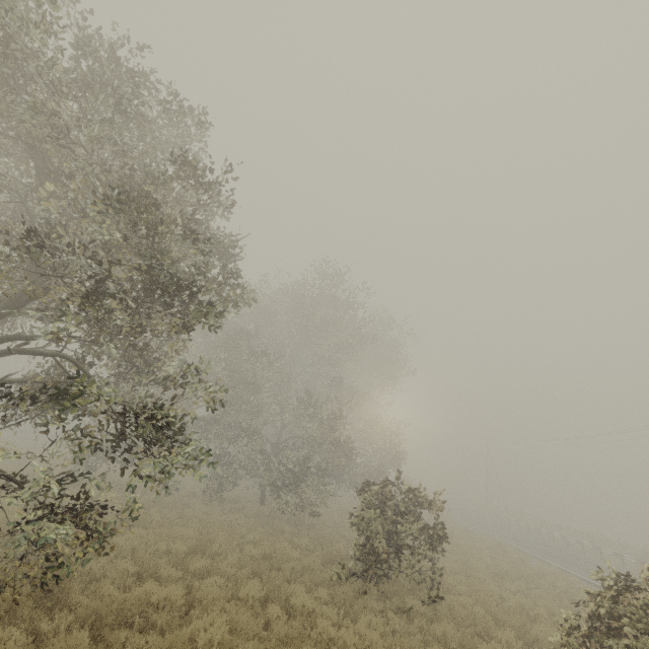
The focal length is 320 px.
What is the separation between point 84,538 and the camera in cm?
609

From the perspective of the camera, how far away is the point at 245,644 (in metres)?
6.41

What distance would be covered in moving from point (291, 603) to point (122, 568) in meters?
4.46

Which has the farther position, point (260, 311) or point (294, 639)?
point (260, 311)

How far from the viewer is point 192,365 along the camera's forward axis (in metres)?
6.97

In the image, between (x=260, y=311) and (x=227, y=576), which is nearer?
(x=227, y=576)

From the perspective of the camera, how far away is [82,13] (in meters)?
6.86

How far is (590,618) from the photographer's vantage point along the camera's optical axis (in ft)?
22.4

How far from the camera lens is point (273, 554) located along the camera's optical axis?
11.7m

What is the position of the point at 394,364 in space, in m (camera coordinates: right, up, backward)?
(7.01, -3.98, -32.28)

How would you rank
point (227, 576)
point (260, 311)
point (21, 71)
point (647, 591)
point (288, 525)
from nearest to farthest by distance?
point (21, 71) < point (647, 591) < point (227, 576) < point (288, 525) < point (260, 311)

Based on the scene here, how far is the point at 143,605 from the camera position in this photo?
23.3 ft

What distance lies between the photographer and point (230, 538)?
13156 millimetres

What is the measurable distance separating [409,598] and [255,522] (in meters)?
8.51

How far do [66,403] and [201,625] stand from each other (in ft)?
17.2

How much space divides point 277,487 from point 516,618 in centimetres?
1137

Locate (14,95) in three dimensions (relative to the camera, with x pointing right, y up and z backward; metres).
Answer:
(-5.83, 4.30, -6.10)

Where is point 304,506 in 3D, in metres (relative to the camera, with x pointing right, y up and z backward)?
(-1.07, -9.86, -17.58)

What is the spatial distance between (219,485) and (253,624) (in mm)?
13724

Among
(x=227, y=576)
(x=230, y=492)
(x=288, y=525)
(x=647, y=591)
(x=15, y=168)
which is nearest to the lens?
(x=647, y=591)

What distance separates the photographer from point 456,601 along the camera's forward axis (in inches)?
402

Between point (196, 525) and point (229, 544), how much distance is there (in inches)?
94.2

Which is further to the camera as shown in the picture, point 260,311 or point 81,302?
point 260,311
